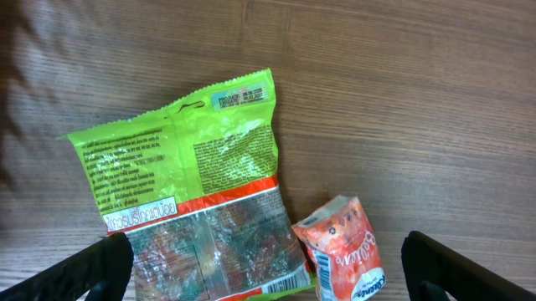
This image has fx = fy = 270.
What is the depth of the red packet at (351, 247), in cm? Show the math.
True size ≈ 4.7 cm
Opposite edges: (314, 261), (374, 239)
Size in pixels = √((374 - 314)² + (261 - 239)²) = 64 px
Distance = focal length × true size / size in pixels = 270 × 4.7 / 64 = 19.8 cm
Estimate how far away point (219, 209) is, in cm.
18.5
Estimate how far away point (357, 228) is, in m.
0.191
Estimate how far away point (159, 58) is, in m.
0.207
